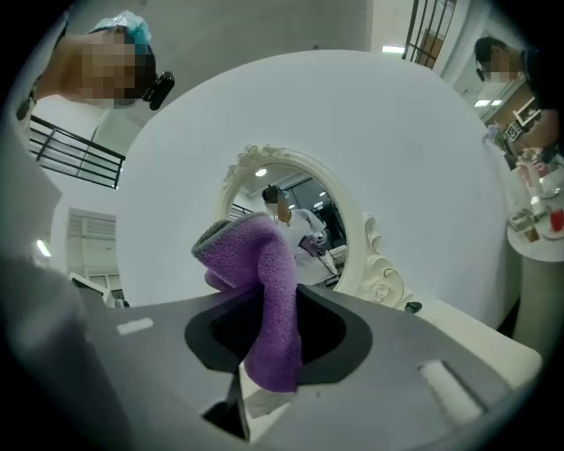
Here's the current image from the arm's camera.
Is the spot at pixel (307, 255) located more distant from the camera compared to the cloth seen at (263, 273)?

Yes

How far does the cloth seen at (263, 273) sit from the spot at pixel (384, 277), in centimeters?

43.1 cm

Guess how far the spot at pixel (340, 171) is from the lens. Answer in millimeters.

417 mm

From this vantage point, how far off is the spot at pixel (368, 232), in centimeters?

36.8 cm

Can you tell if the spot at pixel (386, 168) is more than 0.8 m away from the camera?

No

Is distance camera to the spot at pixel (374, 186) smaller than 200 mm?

No

